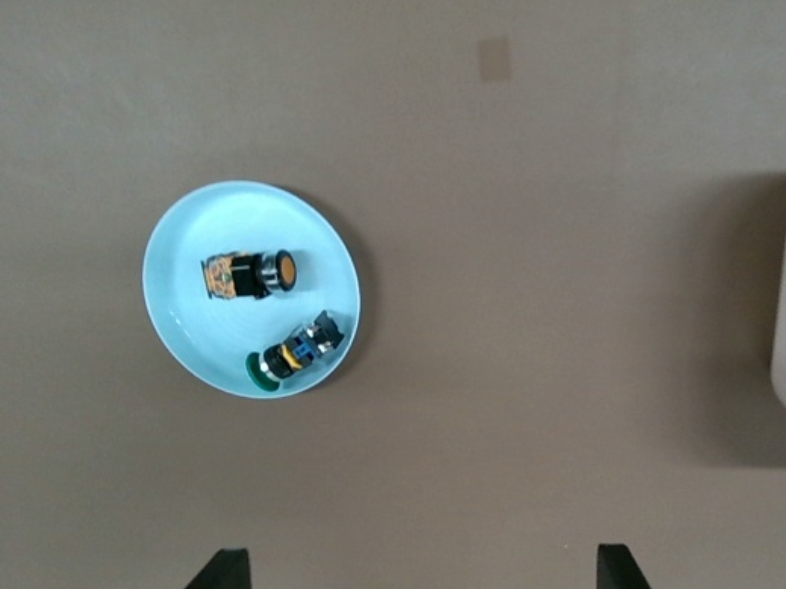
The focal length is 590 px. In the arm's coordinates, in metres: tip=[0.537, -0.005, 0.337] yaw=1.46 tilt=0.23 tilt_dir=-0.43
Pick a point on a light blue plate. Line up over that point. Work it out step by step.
Light blue plate: pixel (209, 335)
Spot straight below the gripper: (480, 287)
Offset right in the image ~ -0.240 m
Offset up in the image ~ -0.041 m
Image right, in the arm's axes = (cos(yaw), sin(yaw)) = (cos(1.46), sin(1.46)) = (0.111, 0.994)
Image up, in the arm's axes = (-sin(yaw), cos(yaw)) = (-0.994, 0.111)
Move = offset right * image right + offset up * image up = -0.240 * (0.111, 0.994) + (-0.041) * (-0.994, 0.111) = (0.014, -0.243) m
Goal = tip + move = (0.537, -0.005) + (0.014, -0.243) = (0.551, -0.248) m
Length of the move = sqrt(0.014**2 + (-0.243)**2) = 0.243 m
Lined up before moving (within 0.02 m)? 0.243 >= 0.02, so no
